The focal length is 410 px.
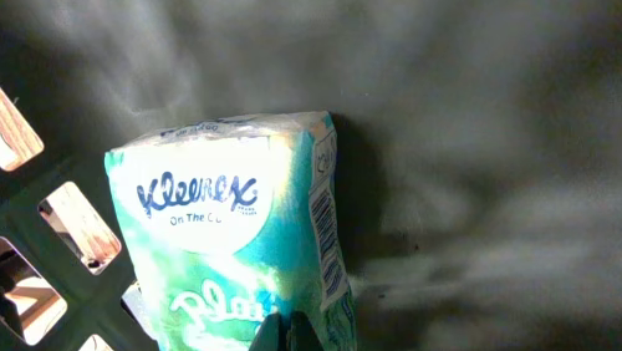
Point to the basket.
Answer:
[488, 116]

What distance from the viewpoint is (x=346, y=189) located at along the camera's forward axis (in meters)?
0.119

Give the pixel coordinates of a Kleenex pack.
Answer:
(233, 254)

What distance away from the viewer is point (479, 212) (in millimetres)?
112

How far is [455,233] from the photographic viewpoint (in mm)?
117

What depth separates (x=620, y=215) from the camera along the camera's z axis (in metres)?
0.102

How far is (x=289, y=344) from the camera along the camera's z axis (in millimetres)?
79

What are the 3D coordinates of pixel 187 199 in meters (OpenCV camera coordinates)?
(-0.027, 0.005, 0.088)

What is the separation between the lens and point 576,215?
105mm

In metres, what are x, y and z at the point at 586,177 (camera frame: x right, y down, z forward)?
(0.067, 0.001, 0.101)

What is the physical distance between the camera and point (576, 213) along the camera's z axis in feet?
0.345

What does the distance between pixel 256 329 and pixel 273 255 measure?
0.057 feet

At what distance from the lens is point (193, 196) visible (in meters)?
0.087
